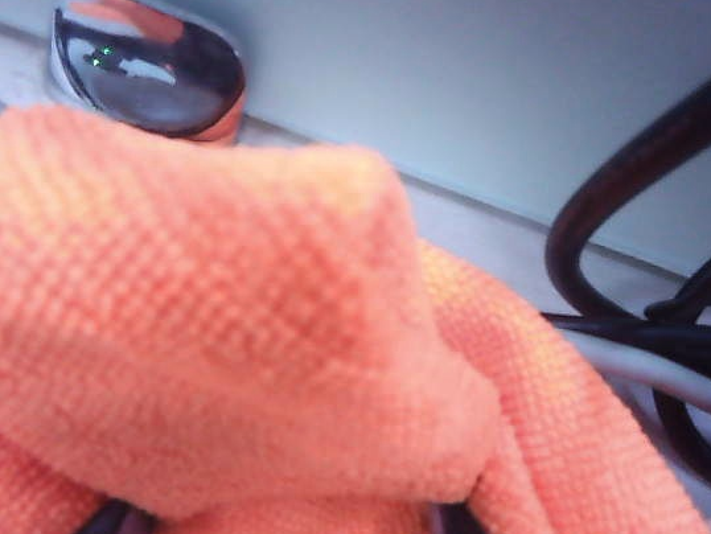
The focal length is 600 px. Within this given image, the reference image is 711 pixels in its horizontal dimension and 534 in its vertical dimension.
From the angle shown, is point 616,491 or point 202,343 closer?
point 202,343

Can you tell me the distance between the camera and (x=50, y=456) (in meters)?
0.07

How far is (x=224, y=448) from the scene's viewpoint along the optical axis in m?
0.07

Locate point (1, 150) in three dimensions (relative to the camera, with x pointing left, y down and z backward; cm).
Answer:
(3.6, -1.2, -6.1)

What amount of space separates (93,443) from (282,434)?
0.02 m

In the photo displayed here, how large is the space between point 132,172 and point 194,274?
0.01 metres

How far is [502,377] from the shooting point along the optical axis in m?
0.09

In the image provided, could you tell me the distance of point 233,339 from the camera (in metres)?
0.06

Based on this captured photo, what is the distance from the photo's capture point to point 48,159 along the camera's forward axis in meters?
0.06

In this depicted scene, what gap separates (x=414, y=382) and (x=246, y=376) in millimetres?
18

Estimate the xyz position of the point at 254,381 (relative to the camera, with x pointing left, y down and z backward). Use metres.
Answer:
(0.010, 0.012, -0.062)

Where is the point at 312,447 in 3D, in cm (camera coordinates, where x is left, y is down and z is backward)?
(0.5, 2.0, -6.8)

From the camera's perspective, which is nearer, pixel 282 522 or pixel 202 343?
pixel 202 343

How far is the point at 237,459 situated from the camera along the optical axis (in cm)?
7.1

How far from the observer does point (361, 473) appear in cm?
7.0

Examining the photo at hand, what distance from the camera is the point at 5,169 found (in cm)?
6.0

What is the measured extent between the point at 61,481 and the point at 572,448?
0.212 feet

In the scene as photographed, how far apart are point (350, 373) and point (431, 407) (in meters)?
0.01

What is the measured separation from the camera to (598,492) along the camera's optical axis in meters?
0.08
